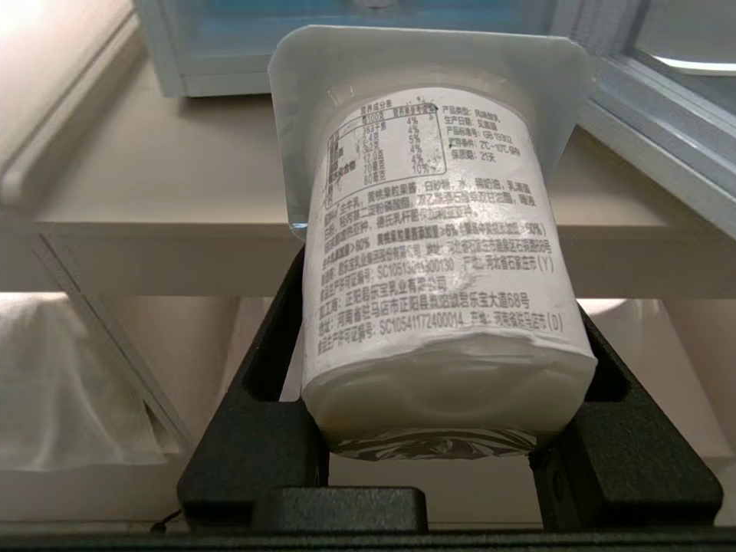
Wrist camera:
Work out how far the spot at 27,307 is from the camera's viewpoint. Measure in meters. ~0.673 m
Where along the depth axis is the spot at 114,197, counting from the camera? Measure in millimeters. ~393 mm
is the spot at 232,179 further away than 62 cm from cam no
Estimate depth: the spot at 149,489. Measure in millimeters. ~866 mm
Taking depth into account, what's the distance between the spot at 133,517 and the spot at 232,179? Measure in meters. ~0.917 m
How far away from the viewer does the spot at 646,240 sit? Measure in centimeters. ~38.1 cm
